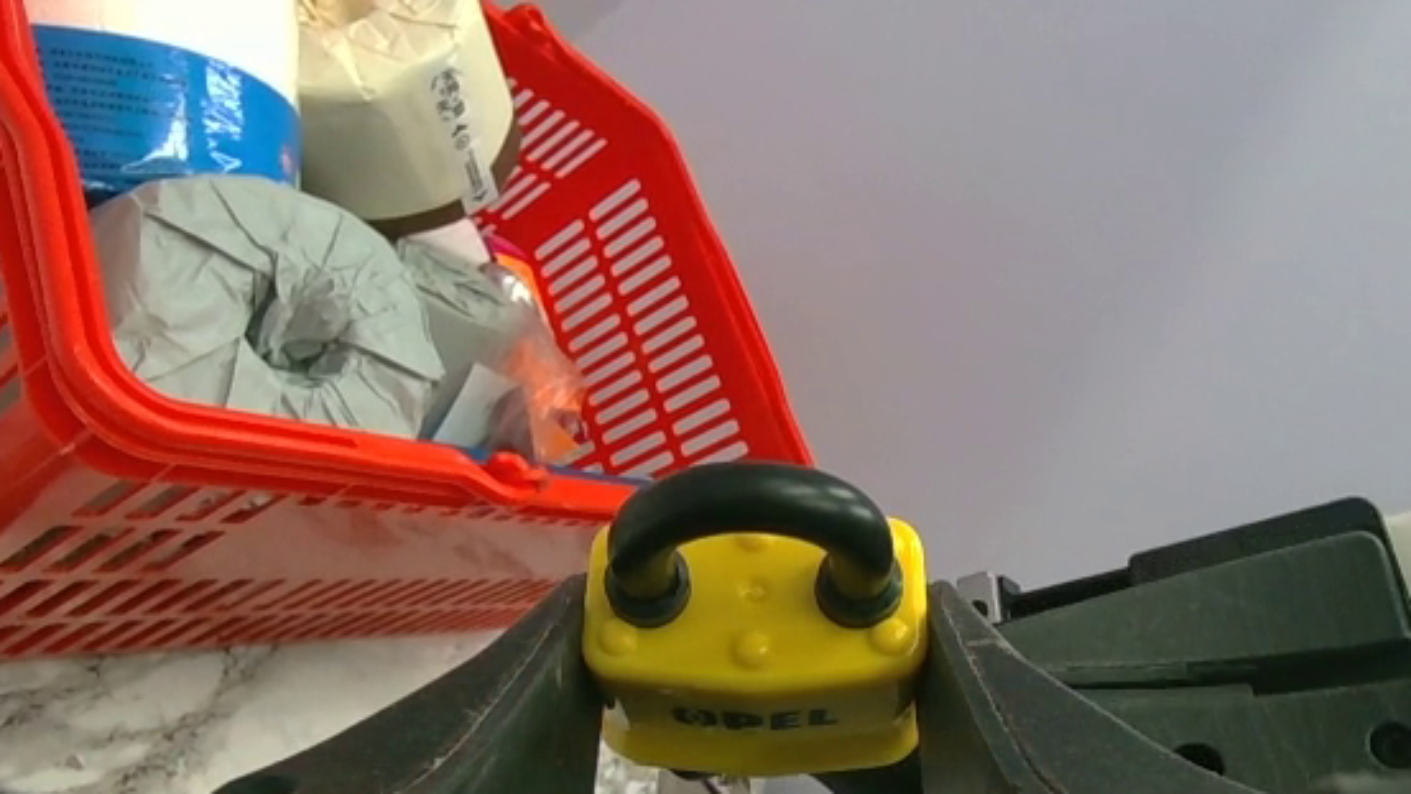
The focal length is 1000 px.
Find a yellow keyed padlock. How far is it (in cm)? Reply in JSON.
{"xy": [756, 603], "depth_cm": 12.5}
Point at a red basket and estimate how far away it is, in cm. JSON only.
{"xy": [149, 522], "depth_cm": 30.6}
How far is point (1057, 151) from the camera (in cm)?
77.5
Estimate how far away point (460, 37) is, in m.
0.433
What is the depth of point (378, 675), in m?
0.570
